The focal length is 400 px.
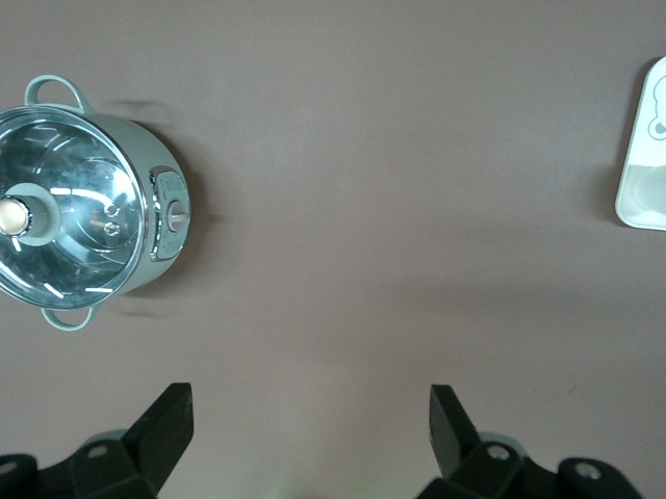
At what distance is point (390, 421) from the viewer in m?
0.637

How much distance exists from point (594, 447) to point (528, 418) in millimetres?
113

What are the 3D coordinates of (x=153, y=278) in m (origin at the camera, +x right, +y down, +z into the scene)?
(-0.257, 0.034, 0.564)

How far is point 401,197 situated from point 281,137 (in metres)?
0.188

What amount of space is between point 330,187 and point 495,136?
23.6 cm

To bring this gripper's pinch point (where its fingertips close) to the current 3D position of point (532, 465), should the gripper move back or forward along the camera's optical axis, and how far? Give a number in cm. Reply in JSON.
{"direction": "back", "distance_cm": 5.8}

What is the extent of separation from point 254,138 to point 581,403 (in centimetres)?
62.7

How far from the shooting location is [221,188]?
58.9 cm

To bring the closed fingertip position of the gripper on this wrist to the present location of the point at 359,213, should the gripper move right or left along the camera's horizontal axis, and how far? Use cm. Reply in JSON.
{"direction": "right", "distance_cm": 4.4}

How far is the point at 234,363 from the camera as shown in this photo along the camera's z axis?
2.099ft

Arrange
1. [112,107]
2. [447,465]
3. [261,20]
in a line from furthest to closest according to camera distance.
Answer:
1. [112,107]
2. [261,20]
3. [447,465]

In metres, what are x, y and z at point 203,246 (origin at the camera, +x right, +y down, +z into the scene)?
(-0.200, -0.011, 0.608)

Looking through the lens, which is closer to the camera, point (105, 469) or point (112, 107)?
point (105, 469)

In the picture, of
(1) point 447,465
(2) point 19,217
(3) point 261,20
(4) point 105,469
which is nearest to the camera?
(4) point 105,469

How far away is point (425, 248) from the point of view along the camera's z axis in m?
0.582

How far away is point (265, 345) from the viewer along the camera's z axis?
63.0cm

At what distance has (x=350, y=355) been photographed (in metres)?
0.622

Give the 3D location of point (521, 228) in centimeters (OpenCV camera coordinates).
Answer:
(26.1, -3.6, 56.6)

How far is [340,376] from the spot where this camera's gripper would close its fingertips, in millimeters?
484

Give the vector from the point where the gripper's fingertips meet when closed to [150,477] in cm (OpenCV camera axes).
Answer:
(-4.7, 0.7, -4.1)

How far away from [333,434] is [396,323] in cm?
21.4

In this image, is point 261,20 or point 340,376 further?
point 340,376

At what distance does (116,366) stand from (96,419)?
0.110m

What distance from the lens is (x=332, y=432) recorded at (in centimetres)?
64.9

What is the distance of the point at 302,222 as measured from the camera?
58.9 centimetres

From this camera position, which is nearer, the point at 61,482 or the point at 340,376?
the point at 61,482

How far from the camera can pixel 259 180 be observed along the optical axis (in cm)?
58.2
